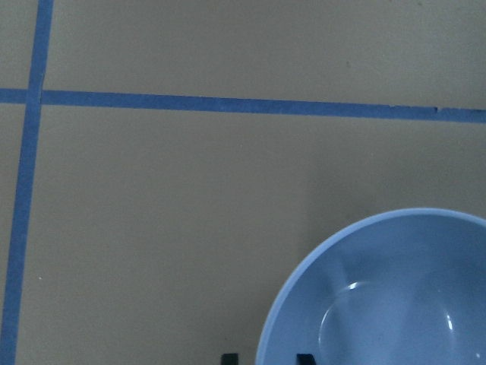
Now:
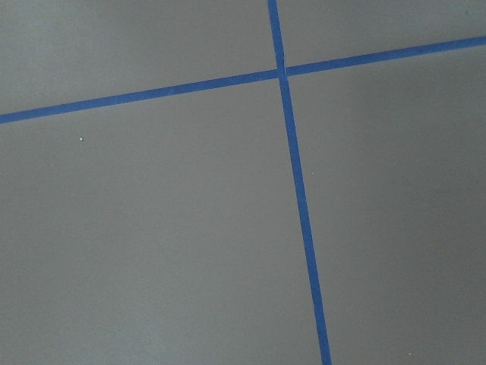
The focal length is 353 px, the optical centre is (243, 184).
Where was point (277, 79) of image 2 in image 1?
[24, 105]
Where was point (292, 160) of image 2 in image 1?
[17, 248]
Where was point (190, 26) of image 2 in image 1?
out of view
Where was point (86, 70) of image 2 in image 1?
out of view
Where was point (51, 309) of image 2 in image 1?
out of view
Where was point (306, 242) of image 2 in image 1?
out of view
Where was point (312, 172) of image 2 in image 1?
[45, 276]
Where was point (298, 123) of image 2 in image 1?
[42, 186]
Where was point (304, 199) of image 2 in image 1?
[18, 324]
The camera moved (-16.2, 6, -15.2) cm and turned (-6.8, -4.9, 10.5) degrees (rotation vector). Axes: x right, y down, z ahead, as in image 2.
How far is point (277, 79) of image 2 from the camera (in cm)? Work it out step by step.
Match in image 1: (24, 105)
Lens distortion: small
With the camera's turn undone = (24, 105) rotated by (6.8, 4.9, -10.5) degrees = (45, 103)
Shift in x = 45 - 277 = -232 px
Pixels from centre = 45 - 243 = -198 px
Depth = (focal length · move right - pixels from centre · move ahead) / shift = (353 · (-16.2) - (-198) · (-15.2)) / (-232) = (-5718.6 - 3009.6) / (-232) = -8728.2 / (-232) = 37.6 cm
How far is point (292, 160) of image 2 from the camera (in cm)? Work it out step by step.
Match in image 1: (17, 248)
Lens distortion: small
With the camera's turn undone = (17, 248) rotated by (6.8, 4.9, -10.5) degrees = (72, 238)
Shift in x = 72 - 292 = -220 px
Pixels from centre = 72 - 243 = -171 px
Depth = (focal length · move right - pixels from centre · move ahead) / shift = (353 · (-16.2) - (-171) · (-15.2)) / (-220) = (-5718.6 - 2599.2) / (-220) = -8317.8 / (-220) = 37.8 cm
